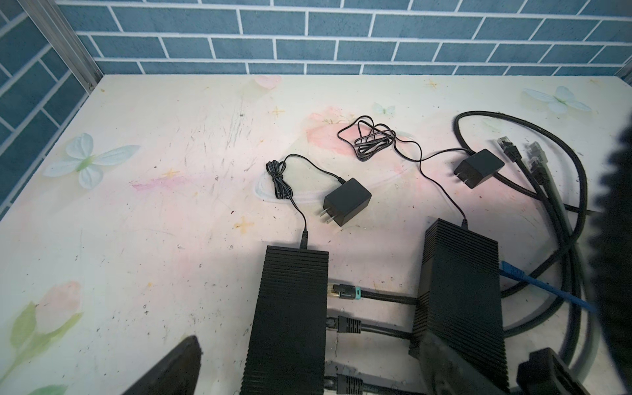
Which direction, left or right, aligns the end effector with the black switch?
Answer:
Left.
How far forward along the gripper's axis does the black switch sit relative to the gripper's fingertips? Give it in meters.
Answer:
0.09 m.
